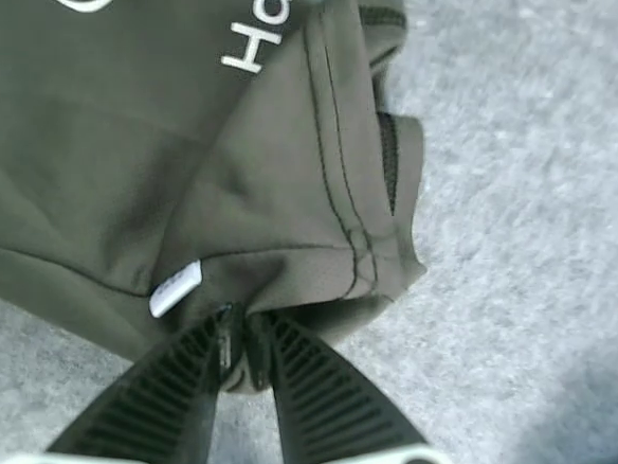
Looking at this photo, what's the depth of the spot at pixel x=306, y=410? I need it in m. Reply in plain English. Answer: Seen from the camera, the spot at pixel x=306, y=410 lies at a depth of 0.093 m.
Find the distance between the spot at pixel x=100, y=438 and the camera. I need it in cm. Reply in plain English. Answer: The distance from the camera to the spot at pixel x=100, y=438 is 8.1 cm.
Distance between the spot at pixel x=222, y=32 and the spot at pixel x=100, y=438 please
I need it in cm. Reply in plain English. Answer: Taking depth into account, the spot at pixel x=222, y=32 and the spot at pixel x=100, y=438 are 14.2 cm apart.
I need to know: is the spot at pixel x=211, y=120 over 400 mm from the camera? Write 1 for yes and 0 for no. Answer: 0
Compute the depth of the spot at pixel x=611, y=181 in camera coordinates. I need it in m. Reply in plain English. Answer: From the lens, the spot at pixel x=611, y=181 is about 0.218 m away.
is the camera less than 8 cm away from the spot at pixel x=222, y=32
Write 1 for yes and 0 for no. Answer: 0
